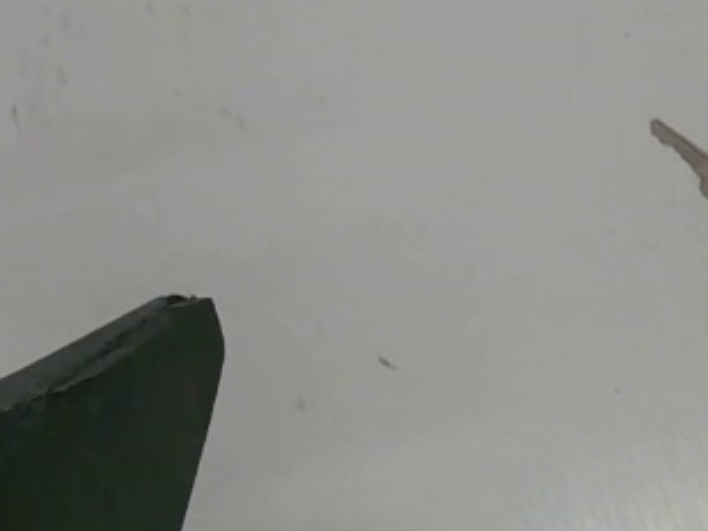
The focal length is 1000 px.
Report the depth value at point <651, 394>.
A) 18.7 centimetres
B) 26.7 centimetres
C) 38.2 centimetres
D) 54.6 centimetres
C
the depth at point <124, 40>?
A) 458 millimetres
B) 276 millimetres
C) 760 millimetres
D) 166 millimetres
A
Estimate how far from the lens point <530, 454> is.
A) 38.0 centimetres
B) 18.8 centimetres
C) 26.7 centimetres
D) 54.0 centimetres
A
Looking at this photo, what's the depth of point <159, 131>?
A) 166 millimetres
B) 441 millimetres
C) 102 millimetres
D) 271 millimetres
B
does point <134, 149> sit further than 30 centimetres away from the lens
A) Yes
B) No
A
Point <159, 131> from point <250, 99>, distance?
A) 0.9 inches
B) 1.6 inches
B
